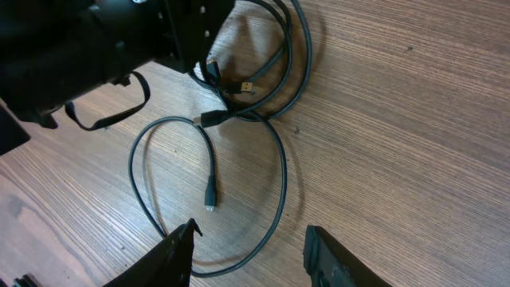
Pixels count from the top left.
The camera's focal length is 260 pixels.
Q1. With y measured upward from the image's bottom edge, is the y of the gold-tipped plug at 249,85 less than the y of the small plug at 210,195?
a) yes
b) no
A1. b

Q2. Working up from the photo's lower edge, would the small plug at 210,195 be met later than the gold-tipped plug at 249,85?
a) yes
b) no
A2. b

